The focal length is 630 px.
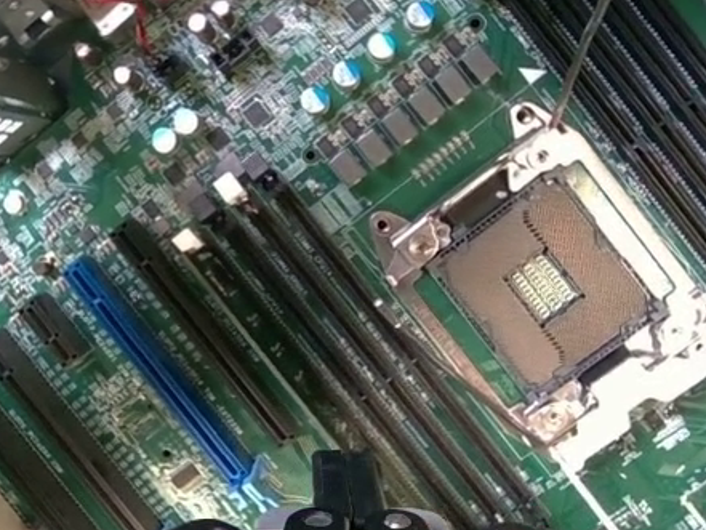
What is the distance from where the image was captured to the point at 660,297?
0.212 m

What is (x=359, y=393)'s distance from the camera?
8.32 inches

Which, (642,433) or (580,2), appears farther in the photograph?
(642,433)

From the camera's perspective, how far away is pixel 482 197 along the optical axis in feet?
0.679

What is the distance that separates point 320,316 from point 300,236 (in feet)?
0.090

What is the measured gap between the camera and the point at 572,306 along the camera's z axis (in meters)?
0.210

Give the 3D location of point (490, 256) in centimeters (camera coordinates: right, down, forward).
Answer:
(4.4, -0.3, 20.8)

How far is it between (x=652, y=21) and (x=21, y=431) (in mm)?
249

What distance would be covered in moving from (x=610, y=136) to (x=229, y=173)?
0.392 feet

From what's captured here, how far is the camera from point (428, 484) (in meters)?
0.217

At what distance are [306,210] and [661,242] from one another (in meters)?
0.114

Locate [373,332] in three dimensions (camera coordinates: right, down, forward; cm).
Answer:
(0.6, 2.2, 21.2)

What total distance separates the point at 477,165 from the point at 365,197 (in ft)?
0.123

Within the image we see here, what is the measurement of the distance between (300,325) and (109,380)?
7.0 centimetres

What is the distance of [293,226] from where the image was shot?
20.7 centimetres

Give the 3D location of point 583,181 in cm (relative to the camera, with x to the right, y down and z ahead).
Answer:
(7.3, -2.7, 20.7)

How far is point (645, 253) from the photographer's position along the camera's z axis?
0.211m

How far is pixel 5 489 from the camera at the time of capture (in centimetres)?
21.7

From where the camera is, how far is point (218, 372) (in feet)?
0.672
